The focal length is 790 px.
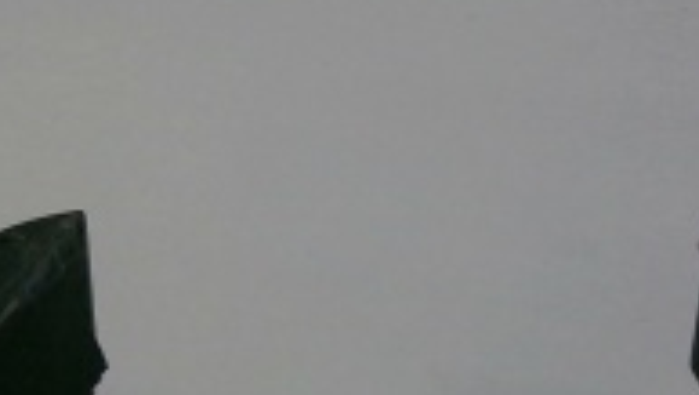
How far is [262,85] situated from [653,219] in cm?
13.1

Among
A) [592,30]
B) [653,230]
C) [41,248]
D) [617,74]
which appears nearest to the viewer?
[41,248]

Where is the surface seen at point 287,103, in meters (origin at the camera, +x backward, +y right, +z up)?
(-0.256, -0.020, 0.031)

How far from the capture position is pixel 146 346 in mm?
183

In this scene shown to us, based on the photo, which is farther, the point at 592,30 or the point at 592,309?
the point at 592,30

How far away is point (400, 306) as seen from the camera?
189 mm

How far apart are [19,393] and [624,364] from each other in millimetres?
136

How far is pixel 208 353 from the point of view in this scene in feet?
0.595

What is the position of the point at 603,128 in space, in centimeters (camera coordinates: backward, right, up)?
(-23.6, 7.5, 2.0)

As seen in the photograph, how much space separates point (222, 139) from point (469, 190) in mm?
78

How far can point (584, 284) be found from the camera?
0.191 m

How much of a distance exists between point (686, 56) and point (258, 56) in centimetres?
14.5

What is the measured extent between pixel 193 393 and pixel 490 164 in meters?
0.106

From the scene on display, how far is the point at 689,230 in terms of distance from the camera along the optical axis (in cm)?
20.3

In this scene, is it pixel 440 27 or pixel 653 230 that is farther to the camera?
pixel 440 27

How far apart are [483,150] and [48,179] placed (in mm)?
130

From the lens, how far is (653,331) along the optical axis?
0.179m

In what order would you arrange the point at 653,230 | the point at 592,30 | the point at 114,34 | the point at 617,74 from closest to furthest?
1. the point at 653,230
2. the point at 617,74
3. the point at 592,30
4. the point at 114,34

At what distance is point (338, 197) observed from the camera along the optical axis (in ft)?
0.720

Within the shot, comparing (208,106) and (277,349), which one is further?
(208,106)

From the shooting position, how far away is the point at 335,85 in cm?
26.3

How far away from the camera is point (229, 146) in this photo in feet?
0.791

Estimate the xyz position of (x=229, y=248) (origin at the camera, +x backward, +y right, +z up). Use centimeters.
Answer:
(-20.7, -3.2, -1.3)
